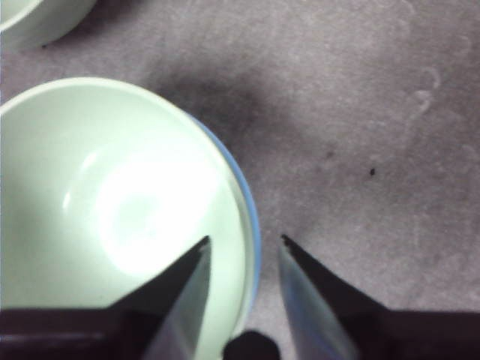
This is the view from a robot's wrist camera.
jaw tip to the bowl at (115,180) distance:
10.3 cm.
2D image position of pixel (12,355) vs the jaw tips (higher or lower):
Lower.
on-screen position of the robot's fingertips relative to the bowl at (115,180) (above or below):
Below.
